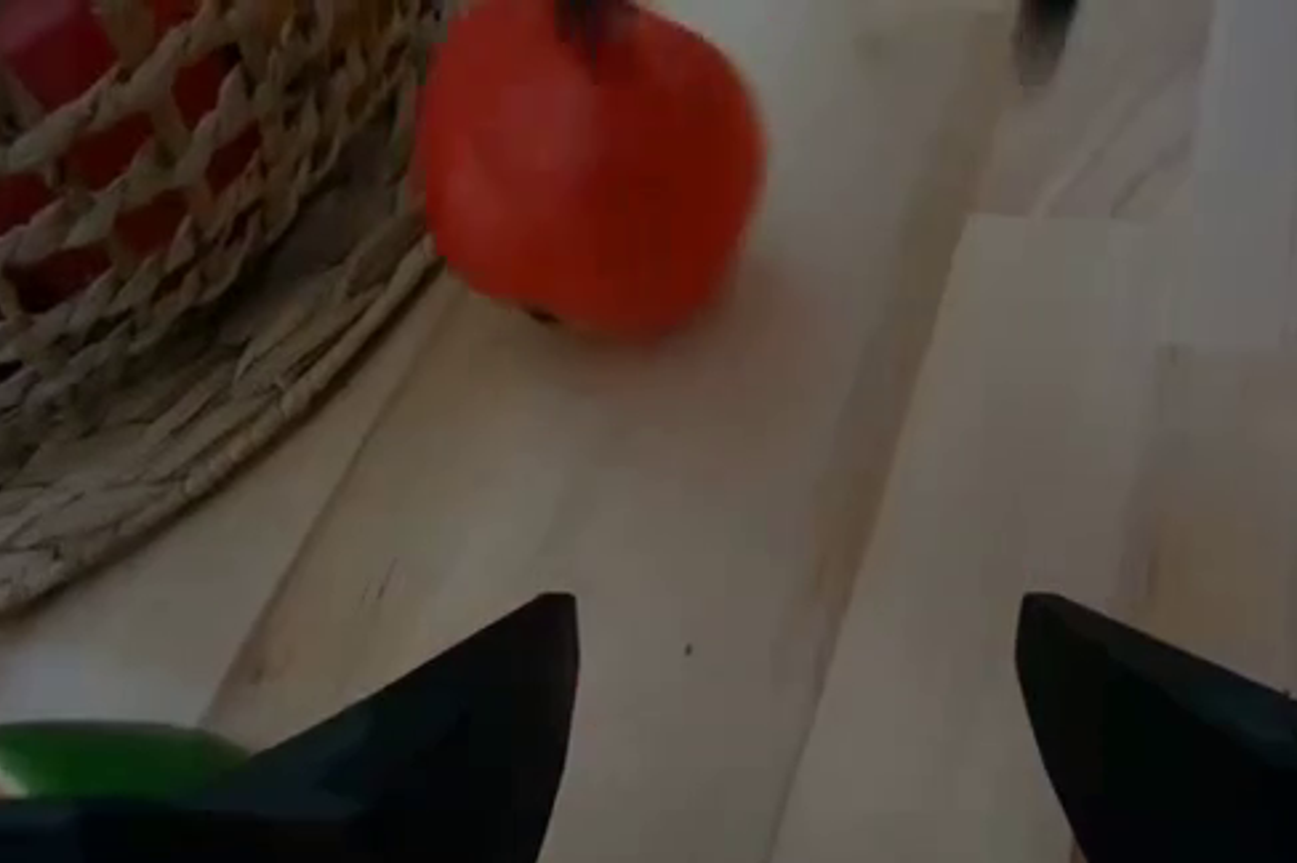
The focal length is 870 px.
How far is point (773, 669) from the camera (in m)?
0.17
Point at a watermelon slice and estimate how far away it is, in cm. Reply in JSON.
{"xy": [70, 760], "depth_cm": 15.7}
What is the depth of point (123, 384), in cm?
24.1
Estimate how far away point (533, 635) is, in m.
0.09
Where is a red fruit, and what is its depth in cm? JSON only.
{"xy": [592, 150], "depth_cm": 17.6}
